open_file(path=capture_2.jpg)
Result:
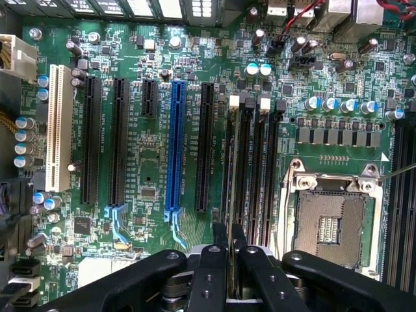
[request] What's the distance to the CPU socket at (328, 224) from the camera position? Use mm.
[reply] 188 millimeters
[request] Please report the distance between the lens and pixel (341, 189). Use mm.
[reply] 187 millimeters
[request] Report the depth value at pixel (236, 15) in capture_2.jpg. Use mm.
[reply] 183 millimeters
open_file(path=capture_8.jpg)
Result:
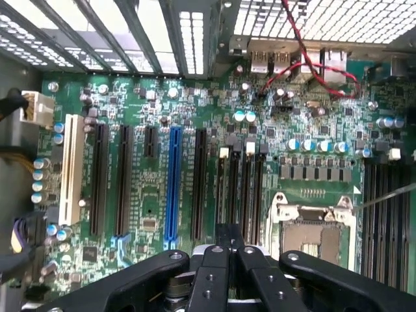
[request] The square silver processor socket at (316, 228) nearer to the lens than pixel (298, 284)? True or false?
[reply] False
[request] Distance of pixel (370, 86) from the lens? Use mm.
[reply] 219 millimeters
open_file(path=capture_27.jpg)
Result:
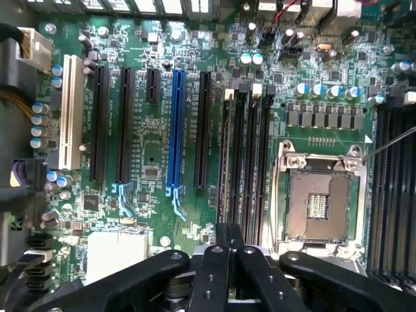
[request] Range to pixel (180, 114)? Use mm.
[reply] 196 millimeters
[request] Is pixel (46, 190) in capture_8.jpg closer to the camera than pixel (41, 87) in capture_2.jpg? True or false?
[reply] False
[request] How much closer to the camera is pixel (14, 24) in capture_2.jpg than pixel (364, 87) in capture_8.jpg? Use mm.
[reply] 40 millimeters
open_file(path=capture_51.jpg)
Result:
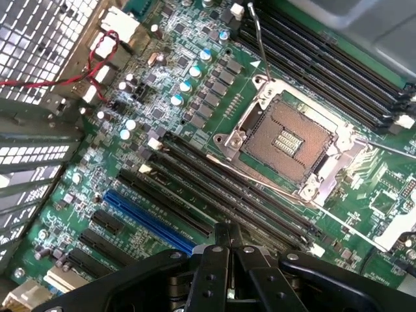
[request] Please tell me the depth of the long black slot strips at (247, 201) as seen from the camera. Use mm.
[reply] 205 millimeters
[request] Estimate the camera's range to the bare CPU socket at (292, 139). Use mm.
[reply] 204 millimeters
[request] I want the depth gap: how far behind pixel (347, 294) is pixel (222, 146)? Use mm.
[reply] 122 millimeters
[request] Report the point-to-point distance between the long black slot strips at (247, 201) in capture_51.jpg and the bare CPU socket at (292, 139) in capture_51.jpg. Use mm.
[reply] 61 millimeters
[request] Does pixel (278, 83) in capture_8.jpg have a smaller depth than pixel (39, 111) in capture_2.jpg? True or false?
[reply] False
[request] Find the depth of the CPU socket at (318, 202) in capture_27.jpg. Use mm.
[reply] 205 millimeters
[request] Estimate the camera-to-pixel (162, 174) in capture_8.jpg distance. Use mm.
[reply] 213 millimeters
